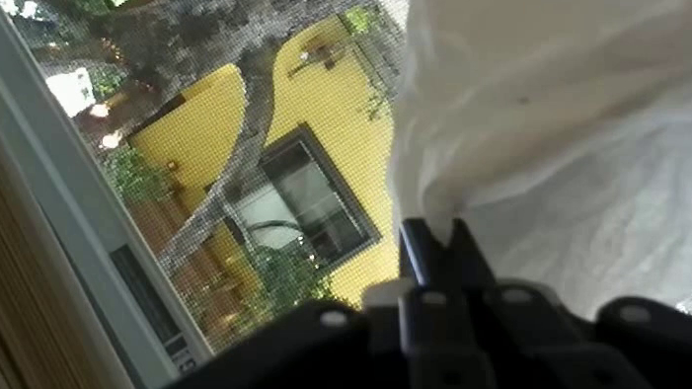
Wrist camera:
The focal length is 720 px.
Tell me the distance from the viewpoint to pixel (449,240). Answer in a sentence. Its depth is about 15.8 cm.
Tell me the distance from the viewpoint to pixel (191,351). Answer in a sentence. Its depth is about 28.4 cm.
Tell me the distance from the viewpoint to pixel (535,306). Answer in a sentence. Its depth is about 12.6 cm.
